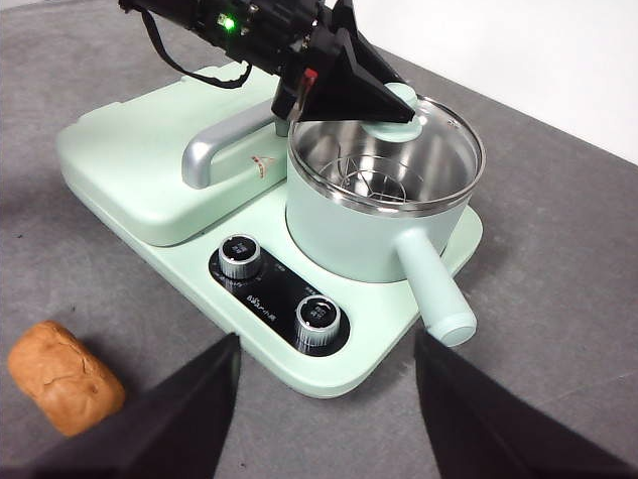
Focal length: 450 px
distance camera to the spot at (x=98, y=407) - 308 mm
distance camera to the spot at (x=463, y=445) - 89 mm
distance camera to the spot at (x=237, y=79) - 480 mm
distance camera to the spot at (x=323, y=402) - 358 mm
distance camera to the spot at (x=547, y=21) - 607 mm
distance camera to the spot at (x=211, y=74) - 513 mm
